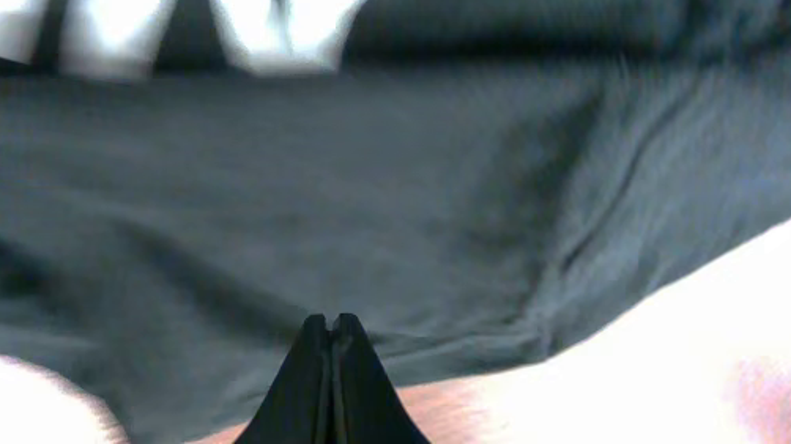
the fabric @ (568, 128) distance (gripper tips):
12.6 centimeters
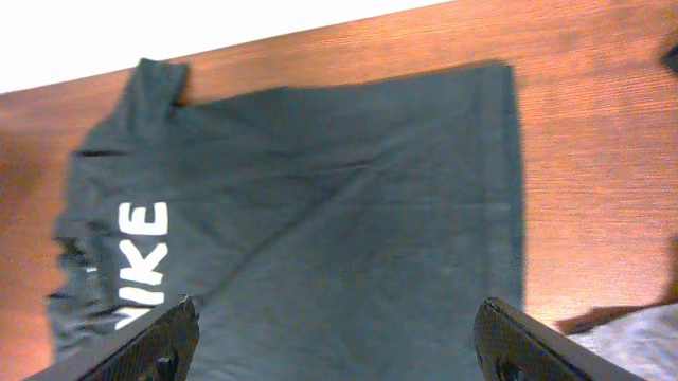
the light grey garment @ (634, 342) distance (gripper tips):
34.7 centimeters
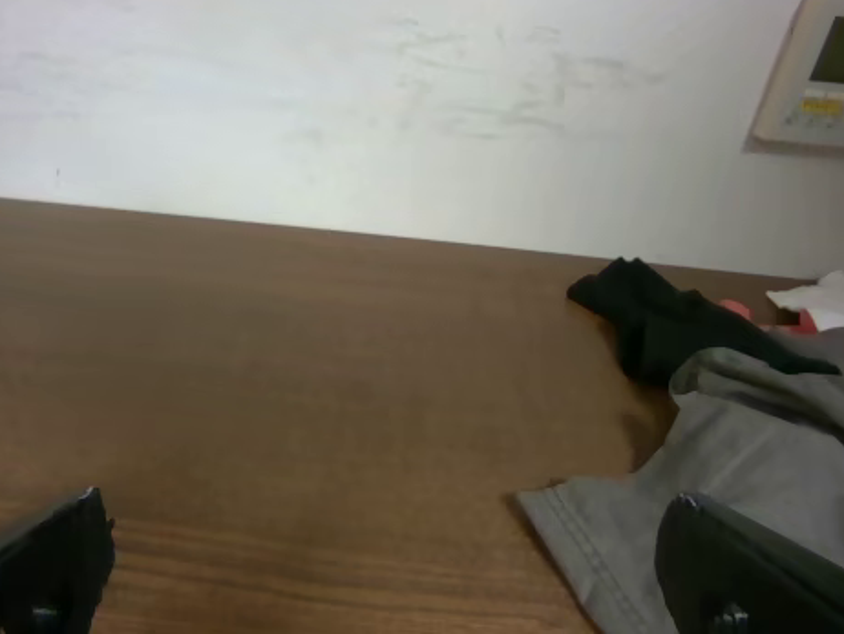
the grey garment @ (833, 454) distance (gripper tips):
31.0 centimeters
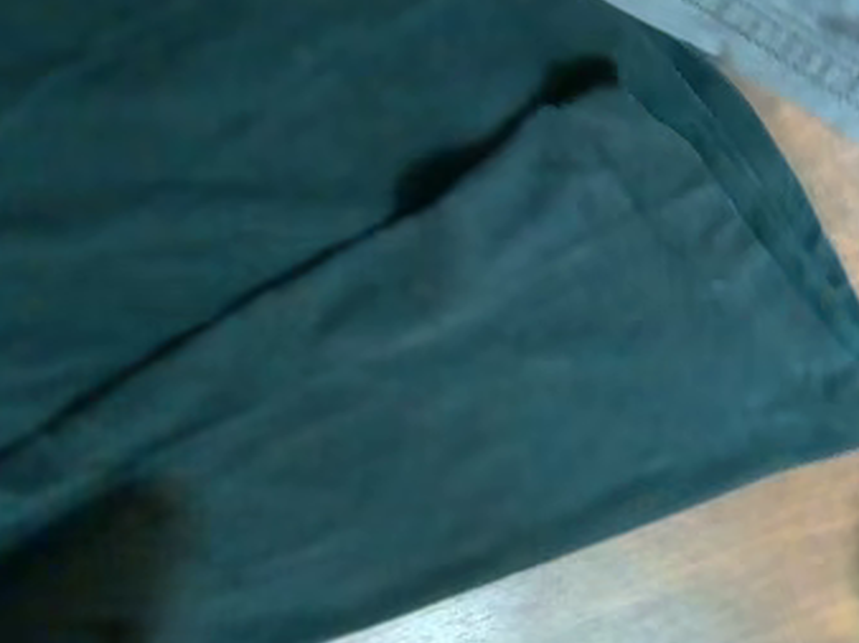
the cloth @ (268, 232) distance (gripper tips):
19.2 centimeters
